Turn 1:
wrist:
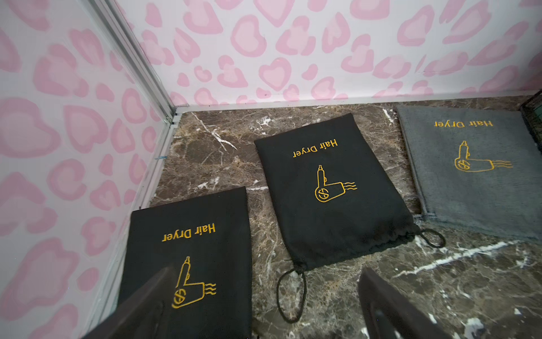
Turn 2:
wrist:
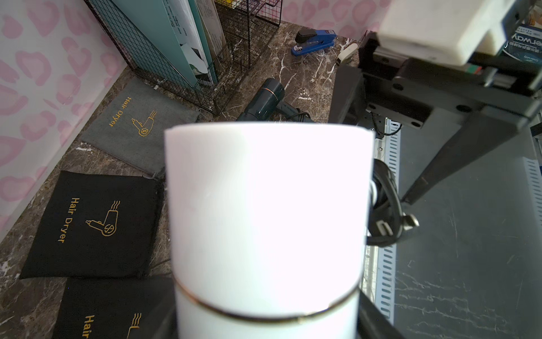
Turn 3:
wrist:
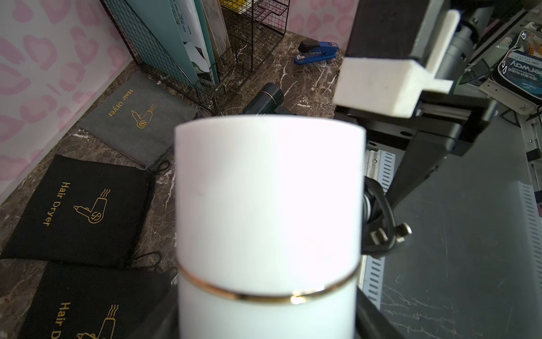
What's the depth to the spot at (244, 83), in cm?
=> 58.3
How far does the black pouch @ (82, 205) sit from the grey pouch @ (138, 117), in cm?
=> 23.2
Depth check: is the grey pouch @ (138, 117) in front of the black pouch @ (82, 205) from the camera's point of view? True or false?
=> False.
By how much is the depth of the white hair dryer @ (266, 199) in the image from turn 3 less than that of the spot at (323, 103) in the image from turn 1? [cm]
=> 39.6
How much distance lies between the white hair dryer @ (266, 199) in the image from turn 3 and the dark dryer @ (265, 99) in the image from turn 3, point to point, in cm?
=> 46.6
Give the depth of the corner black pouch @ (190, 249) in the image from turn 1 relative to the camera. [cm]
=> 31.1
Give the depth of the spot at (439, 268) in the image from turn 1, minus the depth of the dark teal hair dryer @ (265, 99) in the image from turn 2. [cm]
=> -21.1
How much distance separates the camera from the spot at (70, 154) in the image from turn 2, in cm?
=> 48.1
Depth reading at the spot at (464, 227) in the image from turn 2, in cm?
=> 45.0
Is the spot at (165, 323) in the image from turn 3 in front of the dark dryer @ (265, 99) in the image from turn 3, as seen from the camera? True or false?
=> True.
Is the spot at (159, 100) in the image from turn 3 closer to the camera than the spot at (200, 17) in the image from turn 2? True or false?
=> False.
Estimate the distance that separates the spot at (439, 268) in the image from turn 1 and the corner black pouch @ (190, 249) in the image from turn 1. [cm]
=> 37.1
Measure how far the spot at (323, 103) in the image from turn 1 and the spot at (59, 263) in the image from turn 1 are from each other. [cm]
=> 54.9
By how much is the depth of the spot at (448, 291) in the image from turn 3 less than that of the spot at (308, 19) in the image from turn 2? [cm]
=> 28.1
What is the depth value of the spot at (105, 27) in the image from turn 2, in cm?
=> 45.2
